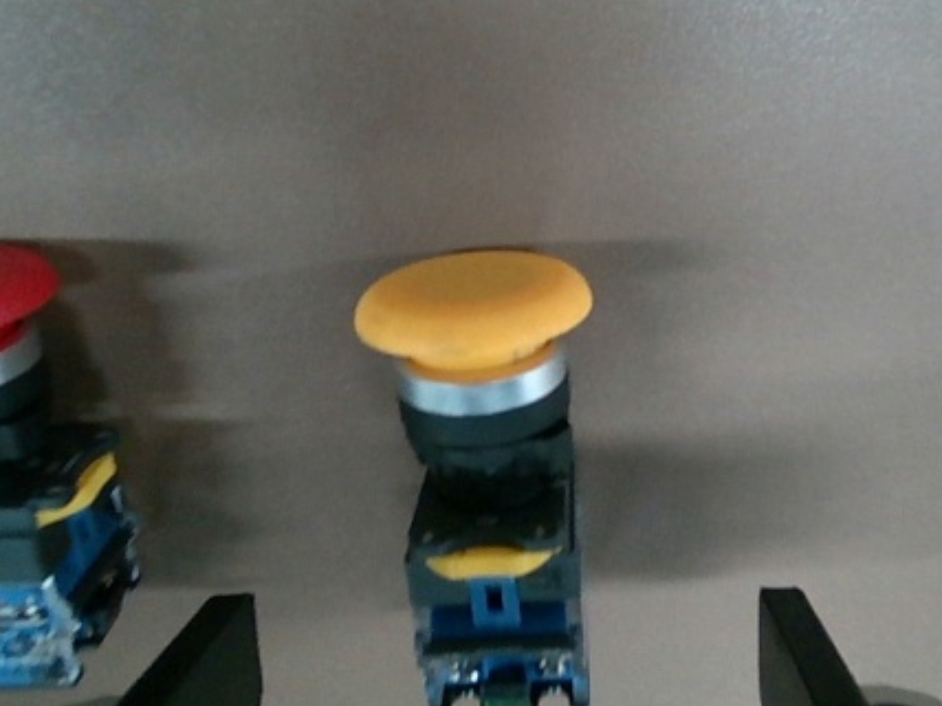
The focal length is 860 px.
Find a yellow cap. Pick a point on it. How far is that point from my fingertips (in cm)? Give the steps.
Where the fingertips would meet: pixel (508, 605), depth ≈ 16.4 cm
Yellow cap: pixel (458, 313), depth ≈ 13.5 cm
Ahead = object depth - fingertip depth = 13.5 - 16.4 = -2.9 cm
Right of the fingertips ≈ -0.6 cm
Down from the fingertips ≈ -5.7 cm
Total distance = sqrt(ahead^2 + right^2 + down^2) = sqrt((-2.9)^2 + (-0.6)^2 + (-5.7)^2) = 6.4 cm
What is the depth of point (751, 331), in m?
0.165
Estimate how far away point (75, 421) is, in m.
0.172
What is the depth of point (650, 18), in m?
0.145
